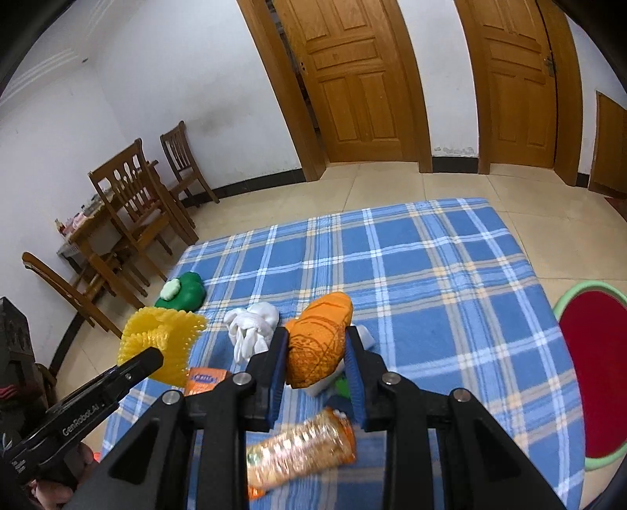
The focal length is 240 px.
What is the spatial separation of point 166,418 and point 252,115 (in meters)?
1.97

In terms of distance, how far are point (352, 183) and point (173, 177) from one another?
1.91 meters

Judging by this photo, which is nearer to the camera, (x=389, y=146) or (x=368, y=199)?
(x=368, y=199)

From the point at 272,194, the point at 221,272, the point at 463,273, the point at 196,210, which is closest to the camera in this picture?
the point at 463,273

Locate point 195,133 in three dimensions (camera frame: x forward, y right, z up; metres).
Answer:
(1.706, -1.065, 1.254)

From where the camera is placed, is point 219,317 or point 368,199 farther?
point 368,199

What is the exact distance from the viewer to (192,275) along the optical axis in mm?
333

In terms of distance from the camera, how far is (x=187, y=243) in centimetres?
154.9

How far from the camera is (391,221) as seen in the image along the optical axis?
0.32 meters

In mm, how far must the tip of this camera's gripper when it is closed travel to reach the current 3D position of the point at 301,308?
132

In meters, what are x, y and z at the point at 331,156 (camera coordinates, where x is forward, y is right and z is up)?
(1.928, 0.148, 1.013)

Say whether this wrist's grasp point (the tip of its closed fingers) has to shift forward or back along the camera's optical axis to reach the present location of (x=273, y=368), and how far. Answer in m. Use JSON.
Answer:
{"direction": "back", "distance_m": 0.047}

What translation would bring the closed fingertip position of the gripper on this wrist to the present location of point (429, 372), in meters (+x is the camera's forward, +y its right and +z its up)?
(0.040, 0.093, -0.045)

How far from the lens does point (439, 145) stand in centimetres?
129.6

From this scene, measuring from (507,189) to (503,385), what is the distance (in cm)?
159.1

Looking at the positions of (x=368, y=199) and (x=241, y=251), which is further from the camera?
(x=368, y=199)

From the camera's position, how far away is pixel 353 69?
1.26 m

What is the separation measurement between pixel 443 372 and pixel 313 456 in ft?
0.40

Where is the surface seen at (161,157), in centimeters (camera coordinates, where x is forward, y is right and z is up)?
(196.9, -162.4, 122.3)

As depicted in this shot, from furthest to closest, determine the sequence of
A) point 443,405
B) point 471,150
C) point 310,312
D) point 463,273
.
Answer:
1. point 471,150
2. point 463,273
3. point 310,312
4. point 443,405

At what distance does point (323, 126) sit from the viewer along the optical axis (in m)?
1.75

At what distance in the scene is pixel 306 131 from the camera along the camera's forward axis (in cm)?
161.8

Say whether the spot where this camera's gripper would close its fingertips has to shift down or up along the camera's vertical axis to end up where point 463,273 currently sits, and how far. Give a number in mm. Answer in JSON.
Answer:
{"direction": "up", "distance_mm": 36}

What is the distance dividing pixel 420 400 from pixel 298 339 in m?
0.07

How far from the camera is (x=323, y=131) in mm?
1783

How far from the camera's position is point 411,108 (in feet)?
3.98

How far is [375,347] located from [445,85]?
5.271 ft
